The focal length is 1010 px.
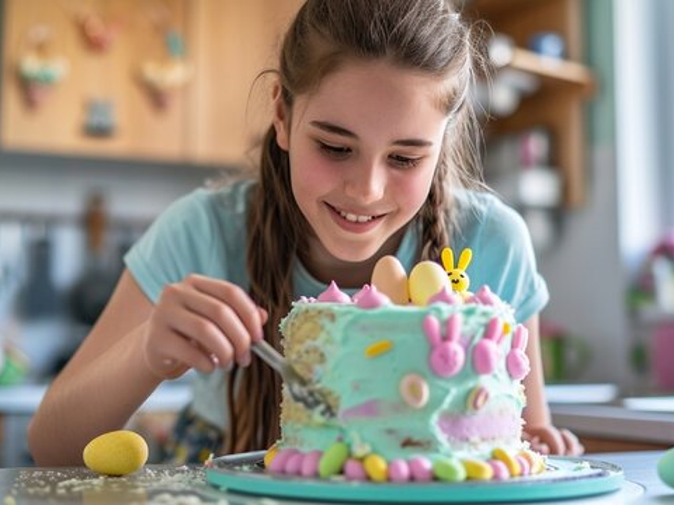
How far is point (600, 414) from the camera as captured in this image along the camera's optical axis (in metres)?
1.86

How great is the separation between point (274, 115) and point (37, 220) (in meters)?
2.10

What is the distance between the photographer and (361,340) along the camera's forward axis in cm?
80

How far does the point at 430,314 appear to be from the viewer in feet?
2.60

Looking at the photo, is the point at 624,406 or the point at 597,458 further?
the point at 624,406

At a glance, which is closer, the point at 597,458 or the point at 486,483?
the point at 486,483

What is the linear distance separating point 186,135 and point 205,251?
1.89m

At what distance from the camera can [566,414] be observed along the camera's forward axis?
6.48 ft

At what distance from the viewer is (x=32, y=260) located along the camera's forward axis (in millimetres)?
3194

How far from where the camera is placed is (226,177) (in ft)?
5.00

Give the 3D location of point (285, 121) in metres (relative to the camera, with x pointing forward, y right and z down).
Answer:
(1.27, -0.06, -0.16)

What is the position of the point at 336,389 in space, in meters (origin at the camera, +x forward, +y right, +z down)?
(0.82, 0.00, 0.11)

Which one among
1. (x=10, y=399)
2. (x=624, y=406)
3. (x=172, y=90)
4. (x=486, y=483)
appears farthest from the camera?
(x=172, y=90)

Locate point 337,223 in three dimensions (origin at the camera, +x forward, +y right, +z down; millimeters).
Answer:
(1142, 1, -32)

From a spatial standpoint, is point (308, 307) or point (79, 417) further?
point (79, 417)

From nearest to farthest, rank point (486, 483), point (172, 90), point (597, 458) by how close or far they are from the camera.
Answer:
point (486, 483)
point (597, 458)
point (172, 90)

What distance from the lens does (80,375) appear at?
1165mm

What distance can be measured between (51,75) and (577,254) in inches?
64.5

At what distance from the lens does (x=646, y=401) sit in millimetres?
2055

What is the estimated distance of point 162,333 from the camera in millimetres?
852

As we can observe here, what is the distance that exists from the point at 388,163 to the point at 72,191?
239 centimetres

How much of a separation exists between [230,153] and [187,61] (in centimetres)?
32

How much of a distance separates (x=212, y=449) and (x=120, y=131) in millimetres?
1798
